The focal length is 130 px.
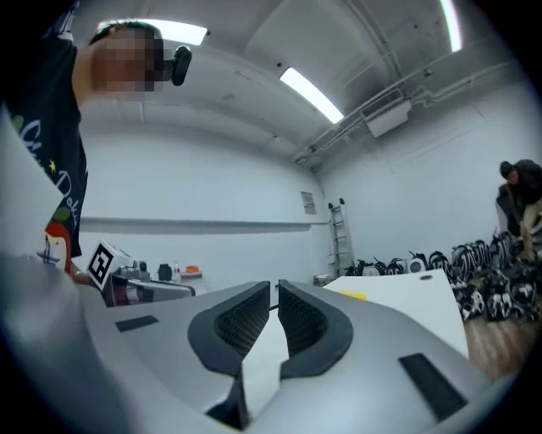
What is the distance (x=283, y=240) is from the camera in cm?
224.4

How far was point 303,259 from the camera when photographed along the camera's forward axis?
2402mm

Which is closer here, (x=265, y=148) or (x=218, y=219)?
(x=218, y=219)

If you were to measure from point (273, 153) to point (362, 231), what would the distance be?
263.4 centimetres

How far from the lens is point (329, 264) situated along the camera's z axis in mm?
2828

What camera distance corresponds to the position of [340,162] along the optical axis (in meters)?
2.95

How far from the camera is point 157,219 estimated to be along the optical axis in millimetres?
1213

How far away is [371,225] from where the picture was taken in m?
2.34

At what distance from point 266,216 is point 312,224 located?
1238 mm

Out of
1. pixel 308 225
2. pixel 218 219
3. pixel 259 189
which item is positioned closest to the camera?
pixel 218 219

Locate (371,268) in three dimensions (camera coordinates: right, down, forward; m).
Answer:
(1.727, 0.903, 1.803)

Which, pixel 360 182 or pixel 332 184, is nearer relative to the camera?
pixel 360 182

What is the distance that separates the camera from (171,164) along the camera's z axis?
1433mm

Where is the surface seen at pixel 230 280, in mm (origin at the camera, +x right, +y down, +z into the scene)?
(-551, 871, 1572)

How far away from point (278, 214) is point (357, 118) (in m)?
2.60

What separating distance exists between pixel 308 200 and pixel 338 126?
6.000 feet

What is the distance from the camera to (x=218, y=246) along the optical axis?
1612mm
